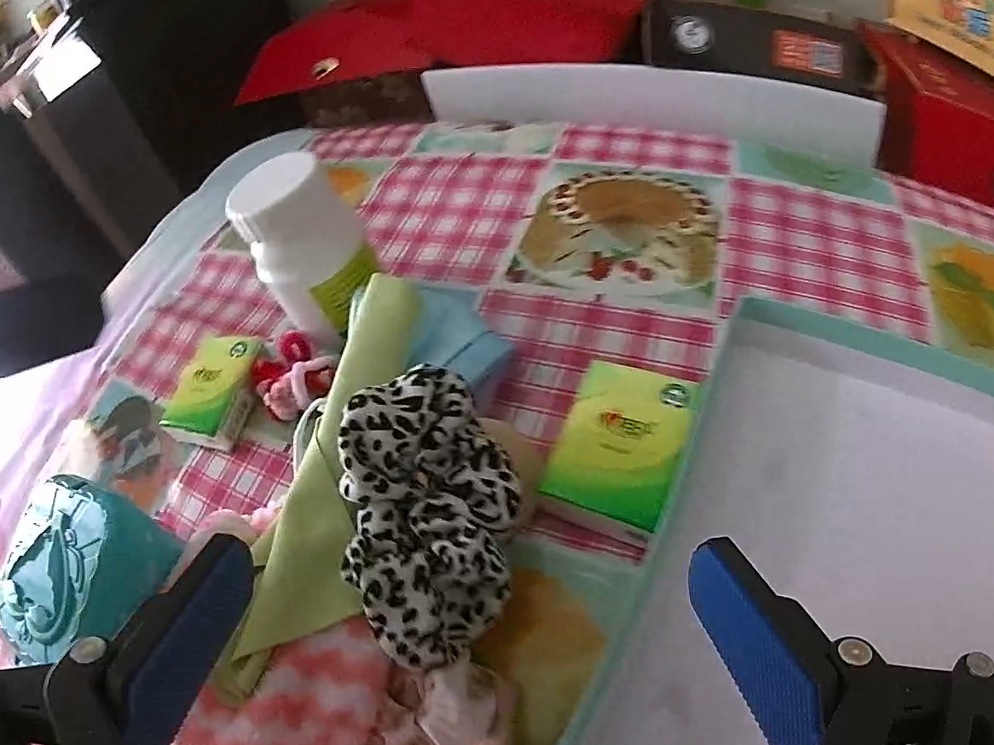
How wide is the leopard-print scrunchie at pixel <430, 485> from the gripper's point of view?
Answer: Roughly 5.1 cm.
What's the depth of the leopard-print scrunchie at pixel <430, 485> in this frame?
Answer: Roughly 16.4 cm.
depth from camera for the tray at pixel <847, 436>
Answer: Roughly 17.3 cm.
